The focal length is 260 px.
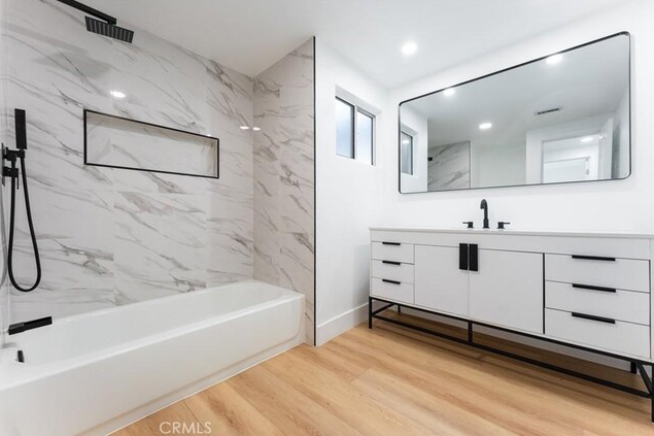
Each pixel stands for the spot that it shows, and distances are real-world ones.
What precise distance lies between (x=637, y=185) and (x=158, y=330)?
3.51 meters

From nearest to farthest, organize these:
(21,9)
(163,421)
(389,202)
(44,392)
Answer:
(44,392)
(163,421)
(21,9)
(389,202)

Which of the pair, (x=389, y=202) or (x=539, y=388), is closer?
(x=539, y=388)

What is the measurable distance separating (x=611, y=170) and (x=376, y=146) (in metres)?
1.83

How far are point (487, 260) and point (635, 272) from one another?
67 cm

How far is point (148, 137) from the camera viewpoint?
213 cm

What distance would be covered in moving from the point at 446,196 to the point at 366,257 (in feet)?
3.21

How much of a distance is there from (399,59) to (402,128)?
26.3 inches

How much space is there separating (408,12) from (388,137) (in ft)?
3.96

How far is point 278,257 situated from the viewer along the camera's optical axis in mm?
2457

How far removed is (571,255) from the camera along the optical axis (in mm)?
1531

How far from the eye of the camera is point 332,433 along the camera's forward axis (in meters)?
1.27

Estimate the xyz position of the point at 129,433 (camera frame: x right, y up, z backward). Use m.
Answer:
(-0.95, -1.03, -1.27)

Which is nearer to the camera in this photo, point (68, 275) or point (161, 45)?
point (68, 275)

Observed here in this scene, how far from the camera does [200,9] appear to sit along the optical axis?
185 cm

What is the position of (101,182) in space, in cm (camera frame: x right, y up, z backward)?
(-161, 25, -187)

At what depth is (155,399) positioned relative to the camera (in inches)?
54.4

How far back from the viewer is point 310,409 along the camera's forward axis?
1.43 metres

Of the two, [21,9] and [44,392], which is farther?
[21,9]

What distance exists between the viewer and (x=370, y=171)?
109 inches

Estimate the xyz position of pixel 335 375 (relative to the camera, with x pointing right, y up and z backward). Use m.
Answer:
(0.05, -1.04, -1.74)

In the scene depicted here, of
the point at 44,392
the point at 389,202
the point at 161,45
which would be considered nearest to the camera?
the point at 44,392

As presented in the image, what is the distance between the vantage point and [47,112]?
65.6 inches
